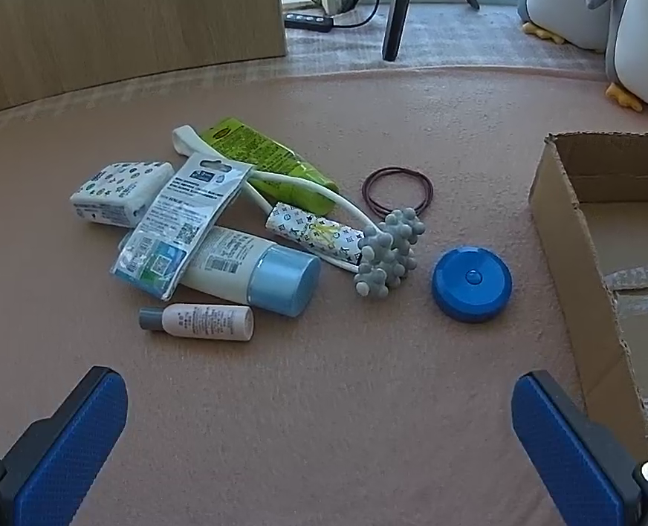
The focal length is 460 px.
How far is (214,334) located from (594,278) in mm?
212

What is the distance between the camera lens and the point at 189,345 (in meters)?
0.270

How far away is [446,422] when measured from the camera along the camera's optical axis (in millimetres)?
230

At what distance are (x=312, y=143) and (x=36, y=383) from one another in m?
0.282

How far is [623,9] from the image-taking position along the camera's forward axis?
0.324 meters

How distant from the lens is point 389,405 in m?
0.239

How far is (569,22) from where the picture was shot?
420 millimetres

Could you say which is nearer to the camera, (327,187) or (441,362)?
(441,362)

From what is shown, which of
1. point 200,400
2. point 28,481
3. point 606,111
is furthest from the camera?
point 606,111

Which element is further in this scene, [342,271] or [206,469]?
[342,271]

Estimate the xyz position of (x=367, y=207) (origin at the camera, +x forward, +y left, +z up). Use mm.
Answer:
(322, -31, 39)

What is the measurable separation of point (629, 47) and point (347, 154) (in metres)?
0.302

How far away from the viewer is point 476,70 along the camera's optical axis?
416mm

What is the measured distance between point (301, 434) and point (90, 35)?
47.6 centimetres

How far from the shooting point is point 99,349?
272mm

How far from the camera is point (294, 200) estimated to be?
31.4 cm

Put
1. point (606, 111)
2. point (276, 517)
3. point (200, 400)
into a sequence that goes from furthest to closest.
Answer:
point (606, 111), point (200, 400), point (276, 517)

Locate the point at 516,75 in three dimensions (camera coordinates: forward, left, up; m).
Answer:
(0.409, -0.197, 0.188)

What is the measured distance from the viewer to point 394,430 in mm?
230

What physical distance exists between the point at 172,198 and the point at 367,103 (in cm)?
19.9

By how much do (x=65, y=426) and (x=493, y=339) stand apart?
0.233 meters

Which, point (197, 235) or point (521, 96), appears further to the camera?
point (521, 96)

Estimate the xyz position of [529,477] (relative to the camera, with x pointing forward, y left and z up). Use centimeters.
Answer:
(20.5, -10.8, -11.4)
